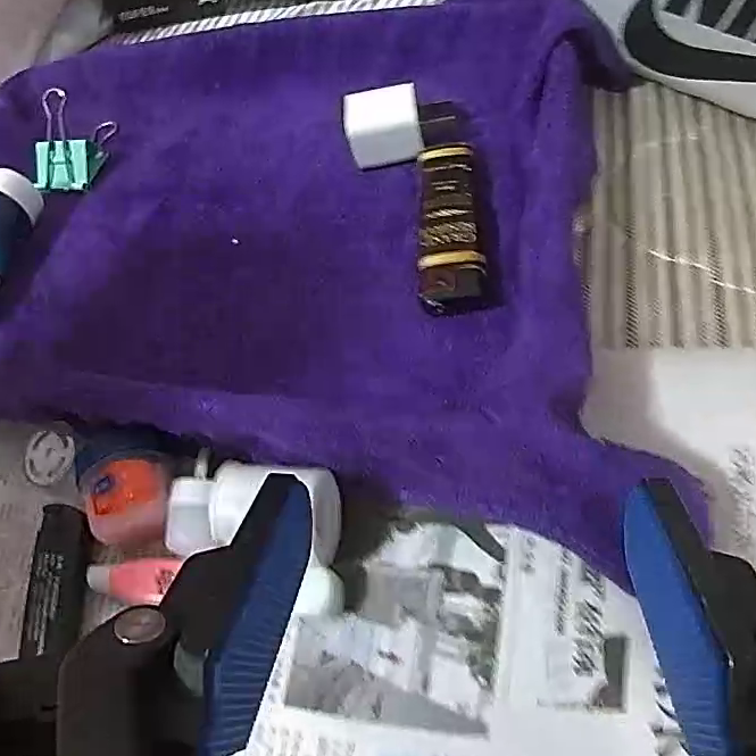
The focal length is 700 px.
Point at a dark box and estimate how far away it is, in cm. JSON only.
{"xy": [454, 234], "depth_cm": 24.8}
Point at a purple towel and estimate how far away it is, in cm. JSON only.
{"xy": [247, 288], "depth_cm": 26.1}
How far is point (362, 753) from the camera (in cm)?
16.5
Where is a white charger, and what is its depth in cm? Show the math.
Position in the image: (382, 122)
Edges: (375, 89), (389, 166)
Size in the image = sqrt((389 - 375)^2 + (166 - 89)^2) = 78 px
Real size: about 3.3 cm
Distance from the camera = focal length * real size / size in the image = 700 * 3.3 / 78 = 29.6 cm
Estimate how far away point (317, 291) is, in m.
0.26
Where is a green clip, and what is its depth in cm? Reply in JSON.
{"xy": [64, 164], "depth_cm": 31.5}
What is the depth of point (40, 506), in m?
0.22
